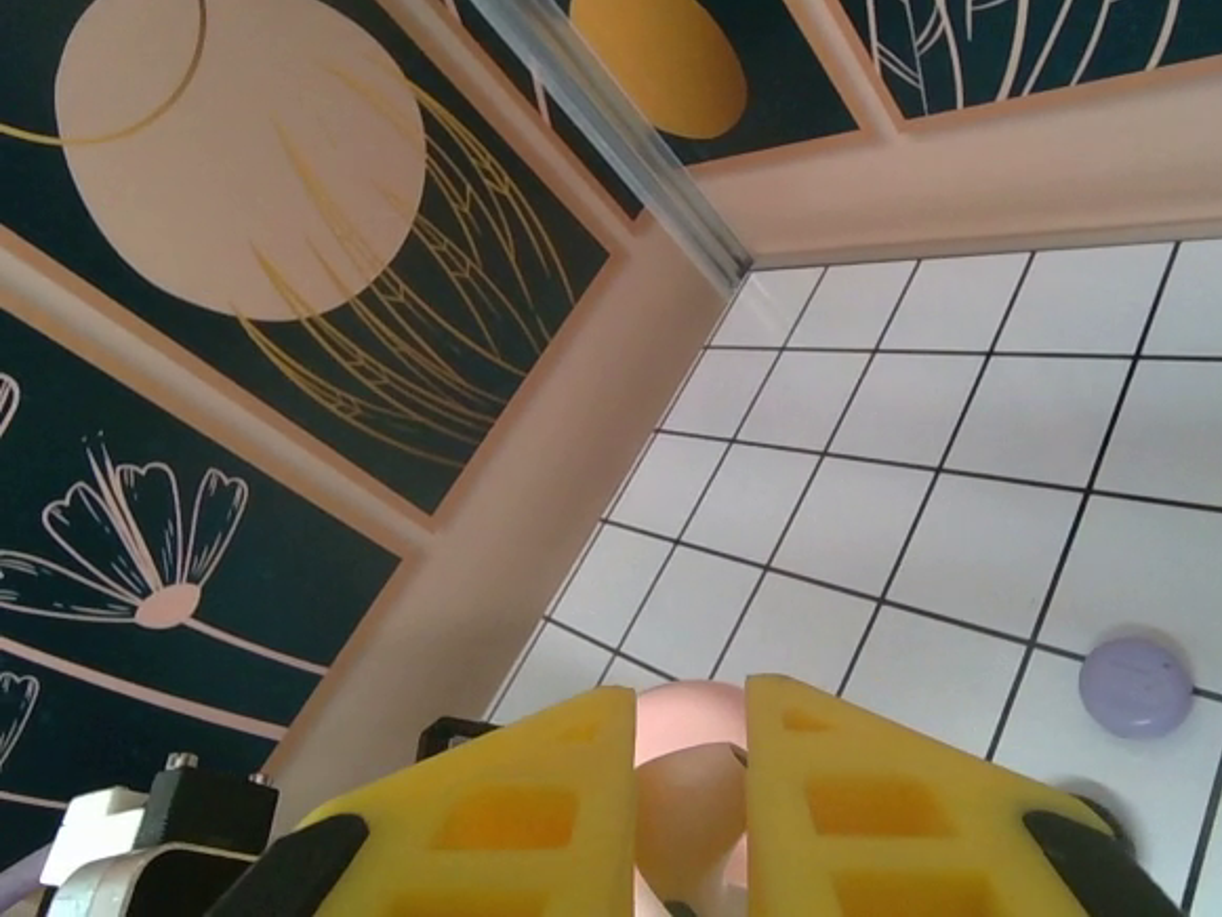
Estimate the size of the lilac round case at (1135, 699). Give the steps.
Real size ≈ 4.6 cm
Endpoints: (1135, 638), (1135, 737)
Size in the image = 737 - 638 = 99 px
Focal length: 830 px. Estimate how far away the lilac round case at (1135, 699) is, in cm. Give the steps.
Distance from the camera = focal length × real size / size in the image = 830 × 4.6 / 99 = 38.6 cm
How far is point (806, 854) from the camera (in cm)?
5.8
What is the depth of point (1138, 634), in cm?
42.7
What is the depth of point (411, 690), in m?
0.721
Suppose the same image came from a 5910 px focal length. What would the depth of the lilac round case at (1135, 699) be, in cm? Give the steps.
Distance from the camera = focal length × real size / size in the image = 5910 × 4.6 / 99 = 274.6 cm
